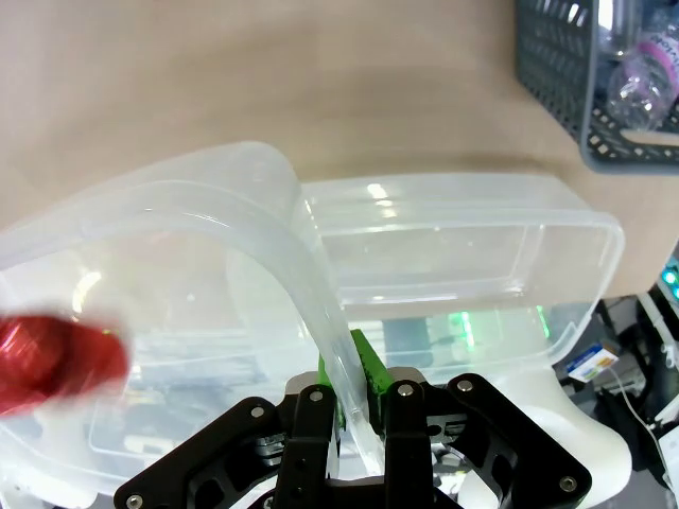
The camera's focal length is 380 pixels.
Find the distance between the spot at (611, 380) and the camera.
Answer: Roughly 185.8 centimetres
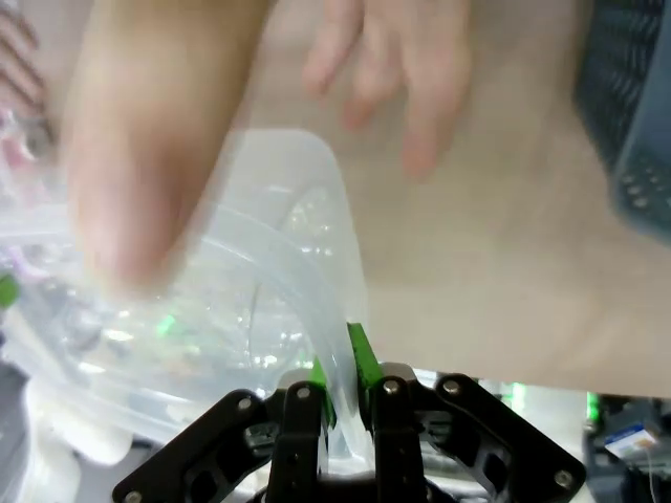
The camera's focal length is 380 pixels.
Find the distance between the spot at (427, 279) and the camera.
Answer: Roughly 36.1 centimetres
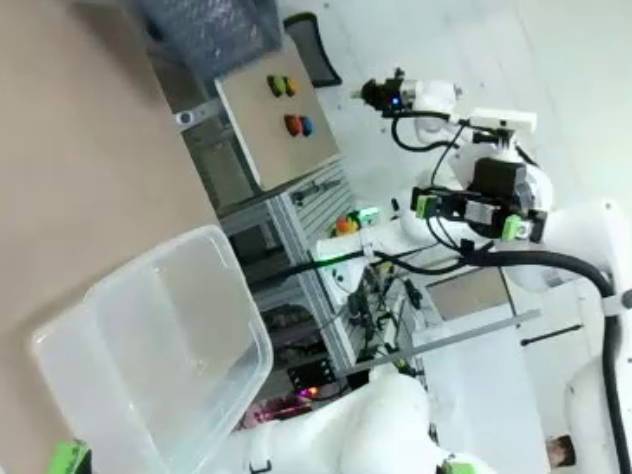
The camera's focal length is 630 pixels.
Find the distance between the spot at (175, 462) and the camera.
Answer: Roughly 68.5 centimetres
